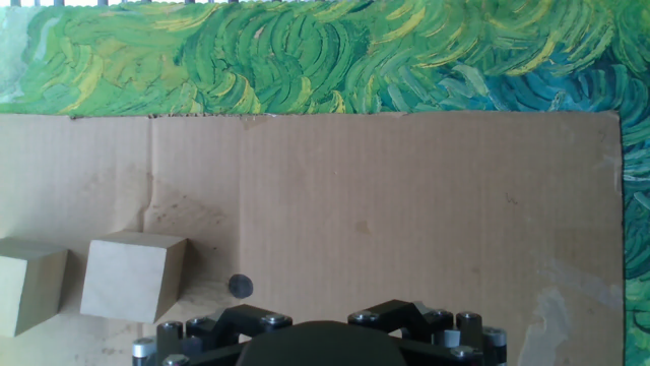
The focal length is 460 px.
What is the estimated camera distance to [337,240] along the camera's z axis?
0.420 metres

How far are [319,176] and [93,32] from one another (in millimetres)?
245

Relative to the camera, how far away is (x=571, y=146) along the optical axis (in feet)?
1.393

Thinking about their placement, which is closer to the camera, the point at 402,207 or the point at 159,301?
the point at 159,301

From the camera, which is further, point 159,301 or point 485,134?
point 485,134

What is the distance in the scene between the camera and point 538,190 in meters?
0.424

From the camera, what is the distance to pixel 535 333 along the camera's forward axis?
42.3 cm

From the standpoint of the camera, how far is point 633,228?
426 millimetres

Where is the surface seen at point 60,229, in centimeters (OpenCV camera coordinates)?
(-23.9, 4.5, 41.2)

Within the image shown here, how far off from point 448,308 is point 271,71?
0.892ft

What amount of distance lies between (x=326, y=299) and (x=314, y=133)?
152 millimetres

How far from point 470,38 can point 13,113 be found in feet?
1.394

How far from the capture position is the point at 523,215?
42.3 centimetres

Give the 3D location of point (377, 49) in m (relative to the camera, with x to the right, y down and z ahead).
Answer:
(0.046, -0.121, 0.427)

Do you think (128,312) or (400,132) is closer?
(128,312)

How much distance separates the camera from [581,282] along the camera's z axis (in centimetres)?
42.3

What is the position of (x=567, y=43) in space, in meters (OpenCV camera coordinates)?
(0.223, -0.127, 0.430)

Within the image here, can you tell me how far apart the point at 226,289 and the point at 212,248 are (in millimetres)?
39

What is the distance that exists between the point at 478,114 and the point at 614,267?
188 mm

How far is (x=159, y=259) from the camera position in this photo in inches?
14.04

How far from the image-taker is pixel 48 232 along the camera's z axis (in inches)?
16.22
